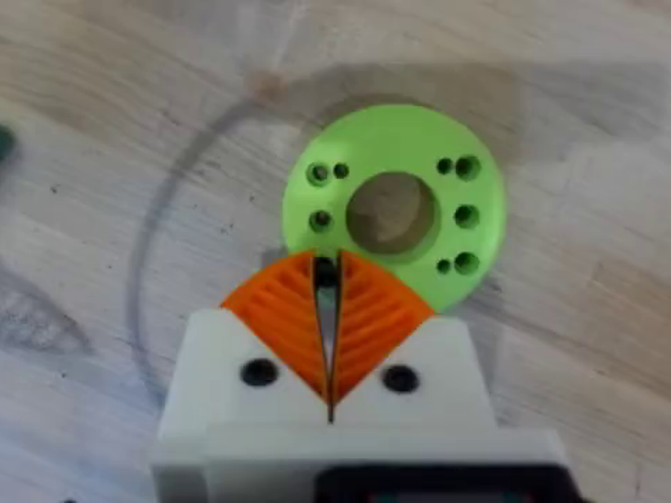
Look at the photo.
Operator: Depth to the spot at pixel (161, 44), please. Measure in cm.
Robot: 20.9 centimeters
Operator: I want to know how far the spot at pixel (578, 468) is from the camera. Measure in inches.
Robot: 9.9 inches
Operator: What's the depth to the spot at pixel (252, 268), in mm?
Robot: 231 millimeters
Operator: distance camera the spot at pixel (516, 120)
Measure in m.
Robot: 0.217 meters
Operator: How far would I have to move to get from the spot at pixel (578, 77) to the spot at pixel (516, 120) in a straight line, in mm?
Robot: 29 millimeters
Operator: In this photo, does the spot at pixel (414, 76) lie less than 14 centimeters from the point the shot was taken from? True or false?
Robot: false
